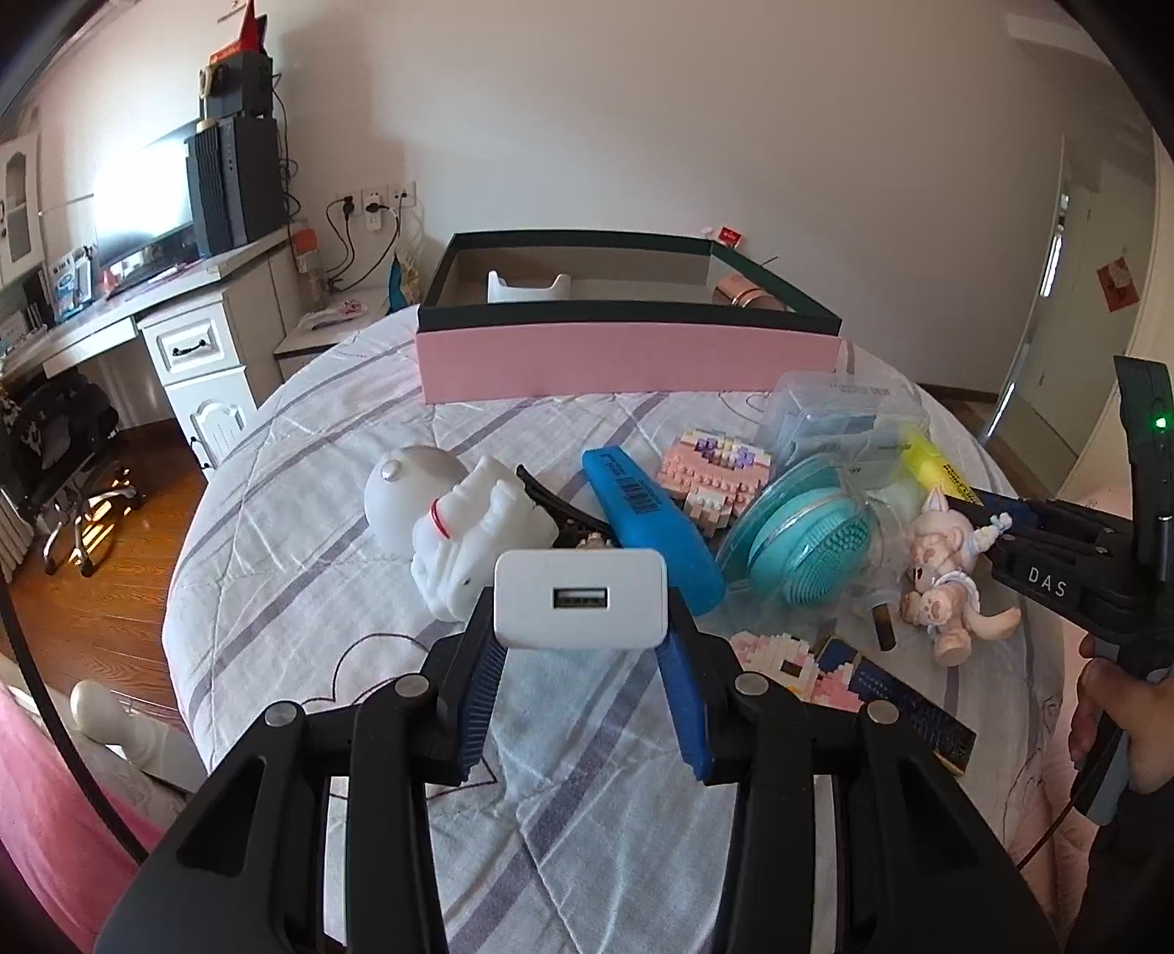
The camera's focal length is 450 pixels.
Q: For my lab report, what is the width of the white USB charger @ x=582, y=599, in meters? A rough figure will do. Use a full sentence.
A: A gripper closing on the white USB charger @ x=582, y=599 needs an opening of about 0.02 meters.
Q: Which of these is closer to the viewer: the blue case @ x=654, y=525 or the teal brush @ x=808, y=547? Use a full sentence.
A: In this photo, of the blue case @ x=654, y=525 and the teal brush @ x=808, y=547, the one closer to the camera is the teal brush.
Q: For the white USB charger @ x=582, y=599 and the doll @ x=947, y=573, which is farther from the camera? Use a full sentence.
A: In terms of distance to the camera, between the white USB charger @ x=582, y=599 and the doll @ x=947, y=573 the larger belongs to the doll.
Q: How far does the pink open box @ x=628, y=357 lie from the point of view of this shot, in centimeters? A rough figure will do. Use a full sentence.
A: The camera sees the pink open box @ x=628, y=357 at a depth of 26 centimeters.
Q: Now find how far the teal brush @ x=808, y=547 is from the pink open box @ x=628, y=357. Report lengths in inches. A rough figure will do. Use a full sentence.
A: The actual distance between the pink open box @ x=628, y=357 and the teal brush @ x=808, y=547 is close to 7 inches.
